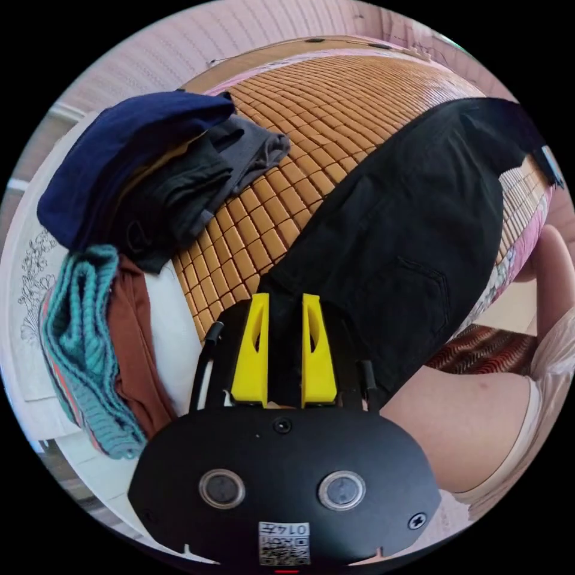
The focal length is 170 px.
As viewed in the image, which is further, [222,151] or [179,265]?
[179,265]

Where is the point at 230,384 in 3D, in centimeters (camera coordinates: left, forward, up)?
(2.5, 6.3, -3.9)

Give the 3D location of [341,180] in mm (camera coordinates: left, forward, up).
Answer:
(-71, 196, 155)

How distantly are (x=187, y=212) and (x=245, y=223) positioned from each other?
8.5 cm

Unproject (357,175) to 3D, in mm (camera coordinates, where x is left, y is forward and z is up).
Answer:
(-89, 179, 154)

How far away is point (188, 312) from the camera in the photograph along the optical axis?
0.23m

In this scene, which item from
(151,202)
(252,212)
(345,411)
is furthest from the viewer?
(252,212)

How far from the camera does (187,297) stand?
0.848 feet

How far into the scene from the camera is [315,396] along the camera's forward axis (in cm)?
6.0

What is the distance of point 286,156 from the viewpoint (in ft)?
0.72

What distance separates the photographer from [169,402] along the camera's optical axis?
145 mm

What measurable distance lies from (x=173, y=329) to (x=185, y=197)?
0.569ft

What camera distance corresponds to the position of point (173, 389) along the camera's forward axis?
0.17 meters

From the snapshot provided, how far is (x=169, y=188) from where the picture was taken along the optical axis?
0.14 m

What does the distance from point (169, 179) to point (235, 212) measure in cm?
11.3

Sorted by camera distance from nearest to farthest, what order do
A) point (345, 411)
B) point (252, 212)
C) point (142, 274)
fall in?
point (345, 411) → point (142, 274) → point (252, 212)

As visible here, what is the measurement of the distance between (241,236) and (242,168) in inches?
4.34

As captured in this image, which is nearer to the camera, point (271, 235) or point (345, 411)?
point (345, 411)

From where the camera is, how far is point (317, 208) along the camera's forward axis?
0.20 metres

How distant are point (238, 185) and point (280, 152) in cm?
8.8

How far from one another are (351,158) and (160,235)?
0.29m

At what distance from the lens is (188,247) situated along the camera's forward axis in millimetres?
252

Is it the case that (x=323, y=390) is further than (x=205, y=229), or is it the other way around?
(x=205, y=229)
